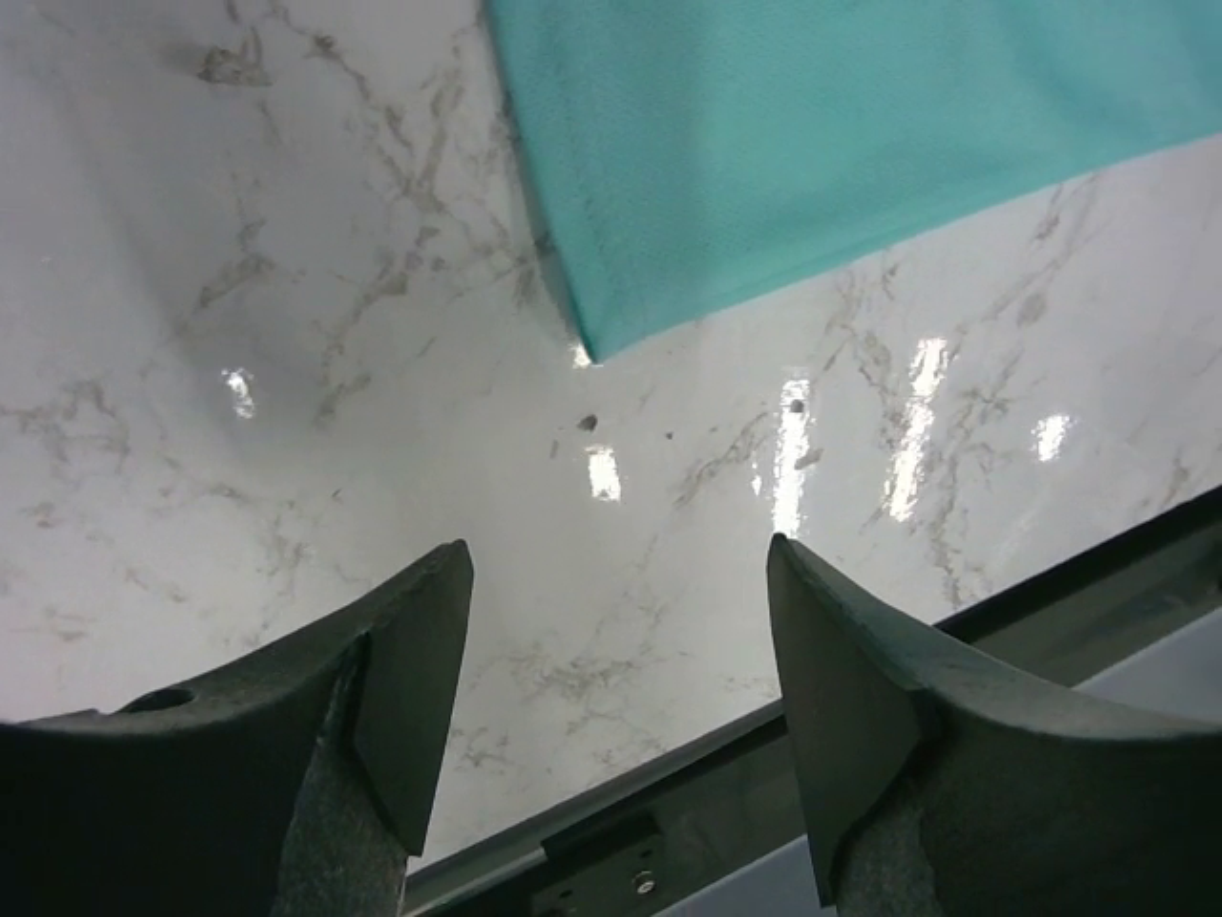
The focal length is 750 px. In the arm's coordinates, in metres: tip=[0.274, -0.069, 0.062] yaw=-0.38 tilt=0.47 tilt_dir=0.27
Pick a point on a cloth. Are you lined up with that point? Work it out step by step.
Cloth: pixel (728, 148)
Going straight down, the gripper lands at: (531, 416)
Gap right in the picture ≈ 0.051 m
Gap up in the picture ≈ 0.062 m
Picture right, in the arm's axes = (cos(yaw), sin(yaw)) = (cos(-0.38), sin(-0.38)) = (0.929, -0.371)
Picture up, in the arm's axes = (-sin(yaw), cos(yaw)) = (0.371, 0.929)
Move = gap right × picture right + gap up × picture up = 0.051 × (0.929, -0.371) + 0.062 × (0.371, 0.929) = (0.070, 0.039) m
Target = tip + move = (0.274, -0.069) + (0.070, 0.039) = (0.344, -0.030) m
Length of the move = √(0.070² + 0.039²) = 0.080 m
Lined up (within 0.02 m)? 0.080 ≥ 0.02, so no
